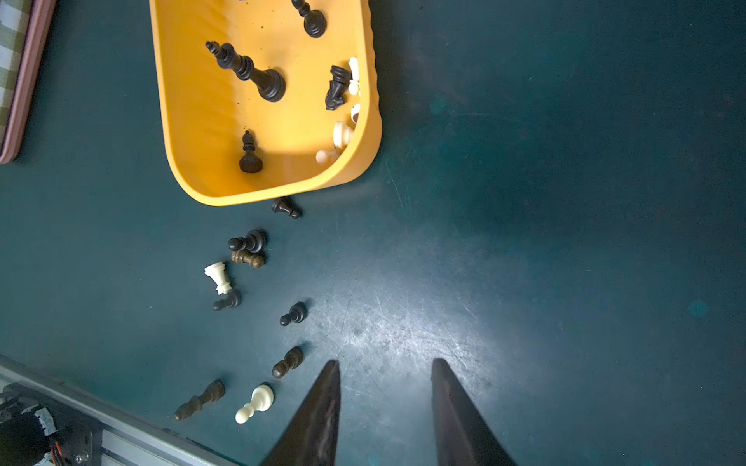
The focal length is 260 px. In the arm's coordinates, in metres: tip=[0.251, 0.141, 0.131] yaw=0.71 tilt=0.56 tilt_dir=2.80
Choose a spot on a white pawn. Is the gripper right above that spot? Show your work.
White pawn: pixel (257, 403)
Spot straight below the gripper: (423, 298)
Gap right in the picture ≈ -0.155 m
Gap up in the picture ≈ -0.103 m
Picture right, in the arm's axes = (cos(yaw), sin(yaw)) = (cos(0.71), sin(0.71)) = (0.758, 0.652)
Picture up, in the arm's axes = (-sin(yaw), cos(yaw)) = (-0.652, 0.758)
Move = gap right × picture right + gap up × picture up = -0.155 × (0.758, 0.652) + (-0.103) × (-0.652, 0.758) = (-0.050, -0.179) m
Target = tip + move = (0.251, 0.141) + (-0.050, -0.179) = (0.201, -0.038) m
Distance to move = √((-0.050)² + (-0.179)²) = 0.186 m
Lined up (within 0.02 m)? 0.186 ≥ 0.02, so no
